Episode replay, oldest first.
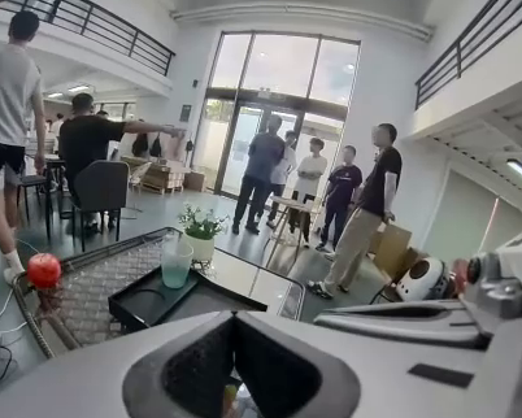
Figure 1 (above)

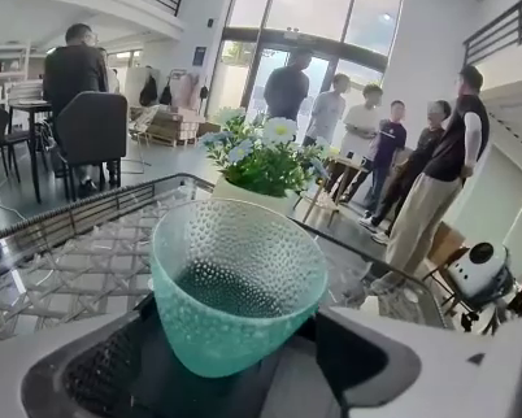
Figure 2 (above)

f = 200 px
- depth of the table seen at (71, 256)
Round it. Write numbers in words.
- Sixteen centimetres.
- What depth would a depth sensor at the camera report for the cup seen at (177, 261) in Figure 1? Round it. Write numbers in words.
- Forty-one centimetres.
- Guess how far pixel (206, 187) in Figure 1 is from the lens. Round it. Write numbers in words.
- Four hundred seventy-three centimetres.
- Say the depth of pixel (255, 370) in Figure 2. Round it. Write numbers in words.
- Eleven centimetres.
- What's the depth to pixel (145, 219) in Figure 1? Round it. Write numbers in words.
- Two hundred twenty-four centimetres.
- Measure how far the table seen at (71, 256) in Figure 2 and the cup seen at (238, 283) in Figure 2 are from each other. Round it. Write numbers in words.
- Twenty-two centimetres.
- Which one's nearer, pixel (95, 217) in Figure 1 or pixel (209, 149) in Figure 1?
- Pixel (95, 217) in Figure 1.
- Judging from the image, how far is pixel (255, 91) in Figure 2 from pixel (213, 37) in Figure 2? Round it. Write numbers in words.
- One hundred fifty-one centimetres.
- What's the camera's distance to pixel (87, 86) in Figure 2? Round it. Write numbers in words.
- Seventy-four centimetres.
